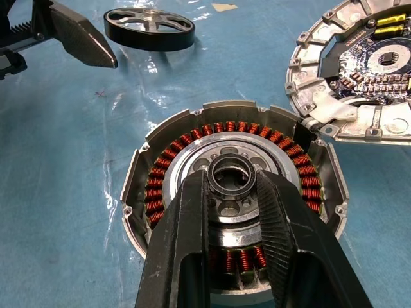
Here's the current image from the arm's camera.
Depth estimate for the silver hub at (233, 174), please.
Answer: approximately 4.4 inches
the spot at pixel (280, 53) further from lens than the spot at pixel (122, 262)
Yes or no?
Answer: yes
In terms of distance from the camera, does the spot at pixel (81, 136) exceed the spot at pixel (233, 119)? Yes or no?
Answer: yes
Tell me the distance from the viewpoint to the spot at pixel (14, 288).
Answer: approximately 4.9 inches
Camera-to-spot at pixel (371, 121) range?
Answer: approximately 4.1 inches
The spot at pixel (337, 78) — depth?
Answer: approximately 4.9 inches
